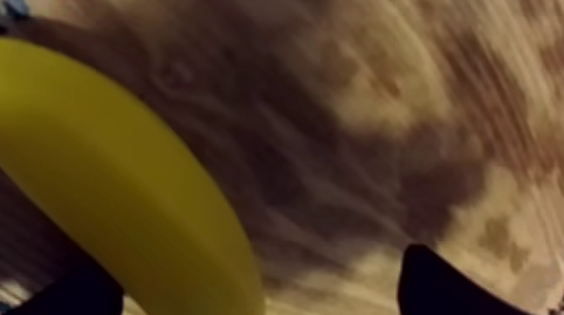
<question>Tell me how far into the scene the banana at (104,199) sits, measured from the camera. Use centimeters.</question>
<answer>Around 7.8 centimeters.</answer>
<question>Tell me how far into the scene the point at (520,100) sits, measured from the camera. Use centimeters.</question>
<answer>Around 13.3 centimeters.</answer>
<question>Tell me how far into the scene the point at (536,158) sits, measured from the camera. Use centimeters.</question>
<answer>Around 14.6 centimeters.</answer>
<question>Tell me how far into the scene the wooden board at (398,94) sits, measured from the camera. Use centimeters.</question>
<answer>Around 12.2 centimeters.</answer>
